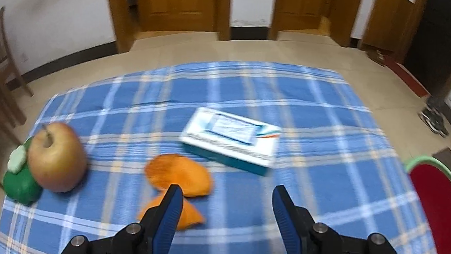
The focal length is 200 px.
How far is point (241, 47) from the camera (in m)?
1.551
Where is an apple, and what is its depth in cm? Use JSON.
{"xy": [57, 160], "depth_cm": 13.1}
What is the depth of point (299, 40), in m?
1.758
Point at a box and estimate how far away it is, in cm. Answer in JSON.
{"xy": [231, 140], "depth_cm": 19.1}
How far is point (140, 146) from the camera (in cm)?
20.2
